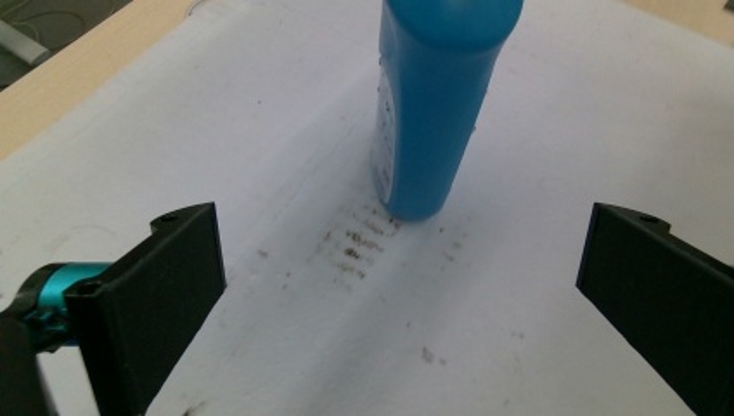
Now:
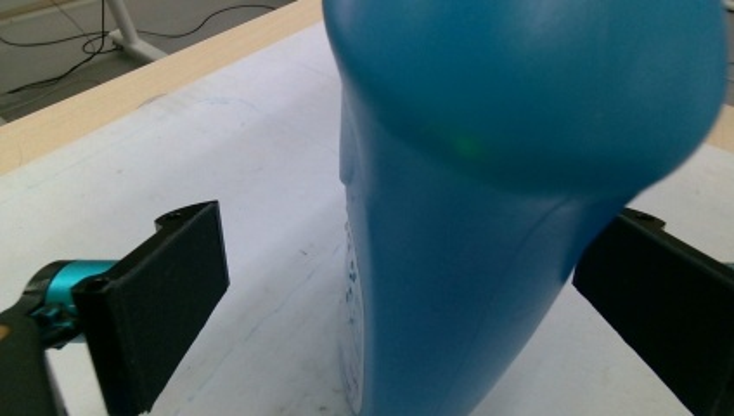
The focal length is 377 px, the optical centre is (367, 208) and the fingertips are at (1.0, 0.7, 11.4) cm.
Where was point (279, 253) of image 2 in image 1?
[326, 119]
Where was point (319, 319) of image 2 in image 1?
[358, 159]
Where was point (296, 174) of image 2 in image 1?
[330, 60]
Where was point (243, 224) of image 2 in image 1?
[296, 100]
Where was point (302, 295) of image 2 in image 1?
[345, 144]
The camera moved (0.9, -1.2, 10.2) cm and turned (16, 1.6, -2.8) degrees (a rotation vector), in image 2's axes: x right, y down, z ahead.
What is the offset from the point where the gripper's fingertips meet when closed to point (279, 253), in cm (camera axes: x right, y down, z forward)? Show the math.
In image 1: (326, 119)
Lens distortion: small
Corrected for the turn = (326, 119) rotated by (-16, -1.6, 2.8) degrees = (318, 224)
Parallax in x = 318 − 279 = 39 px
Pixels from centre = 318 − 367 = -49 px
Depth = (focal length × move right − pixels from centre × move ahead) / parallax = (377 × 0.9 − (-49) × 10.2) / 39 = (339.3 − (-499.8)) / 39 = 839.1 / 39 = 21.5 cm
Right of the camera = (x − centre x) × depth / focal length = (279 − 367) × 21.5 / 377 = -5.0 cm
Down from the camera = (y − centre y) × depth / focal length = (253 − 208) × 21.5 / 377 = 2.6 cm
Offset = (right, down, depth) − fingertips = (-5.0, 2.6, 21.5) − (1.0, 0.7, 11.4) = (-6.0, 1.9, 10.1) cm
Is that point where the fingertips would close? no
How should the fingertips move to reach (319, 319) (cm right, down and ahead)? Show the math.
In image 1: (358, 159)
Lens distortion: small
Corrected for the turn = (358, 159) rotated by (-16, -1.6, 2.8) degrees = (347, 264)
Parallax in y = 264 − 319 = -55 px
Pixels from centre = 264 − 208 = 56 px
Depth = (focal length × move down − pixels from centre × move ahead) / parallax = (377 × (-1.2) − 56 × 10.2) / (-55) = (-452.4 − 571.2) / (-55) = -1023.6 / (-55) = 18.6 cm
Right of the camera = (x − centre x) × depth / focal length = (319 − 367) × 18.6 / 377 = -2.4 cm
Down from the camera = (y − centre y) × depth / focal length = (319 − 208) × 18.6 / 377 = 5.5 cm
Offset = (right, down, depth) − fingertips = (-2.4, 5.5, 18.6) − (1.0, 0.7, 11.4) = (-3.4, 4.8, 7.2) cm
Is that point where the fingertips would close? no
